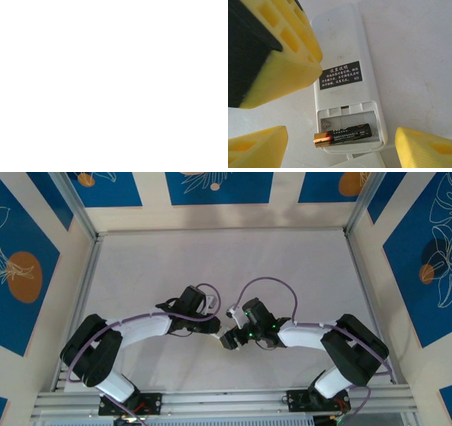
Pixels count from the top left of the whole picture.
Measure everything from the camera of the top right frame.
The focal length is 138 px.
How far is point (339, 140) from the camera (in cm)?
10.3
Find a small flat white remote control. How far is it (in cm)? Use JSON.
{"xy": [343, 45], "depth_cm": 12.1}
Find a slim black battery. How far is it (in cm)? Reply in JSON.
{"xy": [348, 134], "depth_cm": 10.3}
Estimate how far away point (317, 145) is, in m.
0.10
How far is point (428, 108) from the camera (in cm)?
10.3
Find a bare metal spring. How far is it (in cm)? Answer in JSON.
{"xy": [327, 123], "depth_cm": 11.6}
